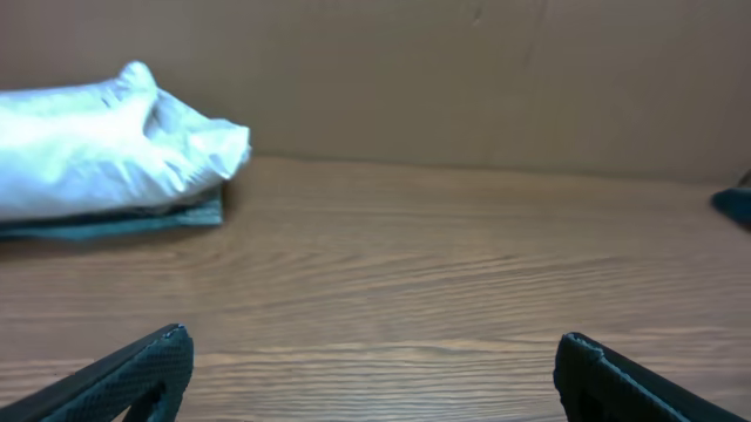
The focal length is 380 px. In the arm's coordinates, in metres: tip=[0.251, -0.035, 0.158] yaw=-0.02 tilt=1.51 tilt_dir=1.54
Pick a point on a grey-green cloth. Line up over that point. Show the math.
Grey-green cloth: pixel (154, 217)
Spot straight below the gripper: below the image
Error right in the image ≈ -0.203 m
Error up in the image ≈ 0.267 m
Image right, in the arm's axes = (cos(yaw), sin(yaw)) = (cos(-0.02), sin(-0.02)) = (1.000, -0.020)
Image up, in the arm's axes = (-sin(yaw), cos(yaw)) = (0.020, 1.000)
Move = error right × image right + error up × image up = -0.203 × (1.000, -0.020) + 0.267 × (0.020, 1.000) = (-0.198, 0.271) m
New position = tip + move = (0.251, -0.035) + (-0.198, 0.271) = (0.053, 0.236) m
Length of the move = √((-0.198)² + 0.271²) = 0.336 m
Lined up before moving (within 0.02 m)? 0.336 ≥ 0.02, so no
